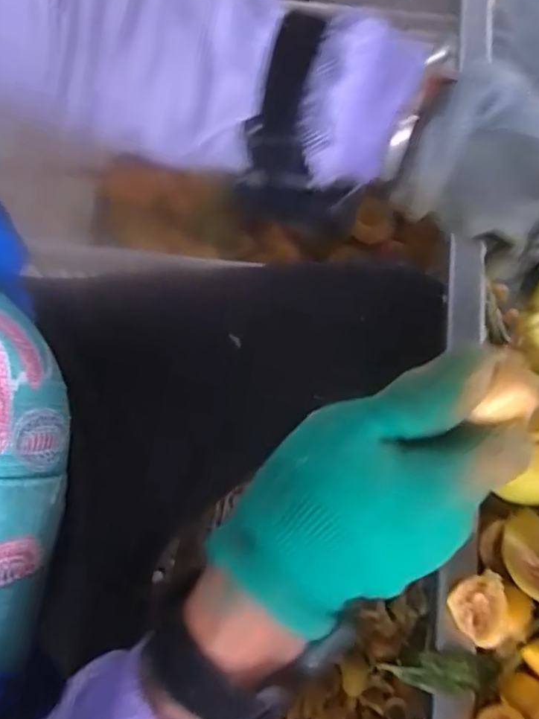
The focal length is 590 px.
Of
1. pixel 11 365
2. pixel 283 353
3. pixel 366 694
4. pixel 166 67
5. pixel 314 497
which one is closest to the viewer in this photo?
pixel 314 497

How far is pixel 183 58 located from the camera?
0.271m

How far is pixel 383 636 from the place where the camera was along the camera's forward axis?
0.637 m

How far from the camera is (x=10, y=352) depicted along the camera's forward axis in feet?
0.805

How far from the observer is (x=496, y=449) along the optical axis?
0.209 metres

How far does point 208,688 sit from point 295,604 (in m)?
0.043

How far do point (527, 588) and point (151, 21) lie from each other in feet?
1.048

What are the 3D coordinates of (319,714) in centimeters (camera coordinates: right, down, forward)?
(5.2, 37.2, 58.4)

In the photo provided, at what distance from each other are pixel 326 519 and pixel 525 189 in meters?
0.160

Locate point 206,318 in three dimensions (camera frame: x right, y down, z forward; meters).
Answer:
(-0.043, -0.026, 0.401)

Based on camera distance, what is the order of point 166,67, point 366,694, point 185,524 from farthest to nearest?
point 366,694, point 185,524, point 166,67

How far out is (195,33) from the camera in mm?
268

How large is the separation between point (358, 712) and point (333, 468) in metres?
0.547

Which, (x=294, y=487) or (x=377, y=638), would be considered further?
(x=377, y=638)

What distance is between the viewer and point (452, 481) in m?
0.200

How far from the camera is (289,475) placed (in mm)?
207

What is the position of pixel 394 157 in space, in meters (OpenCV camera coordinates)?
(0.058, -0.093, 0.281)

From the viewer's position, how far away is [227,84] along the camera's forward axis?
27.5 centimetres

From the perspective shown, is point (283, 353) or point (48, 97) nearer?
point (48, 97)

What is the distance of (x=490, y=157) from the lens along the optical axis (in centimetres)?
25.3

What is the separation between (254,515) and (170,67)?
0.201 meters

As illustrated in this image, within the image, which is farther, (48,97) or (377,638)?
(377,638)

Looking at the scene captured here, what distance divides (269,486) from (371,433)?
41 mm
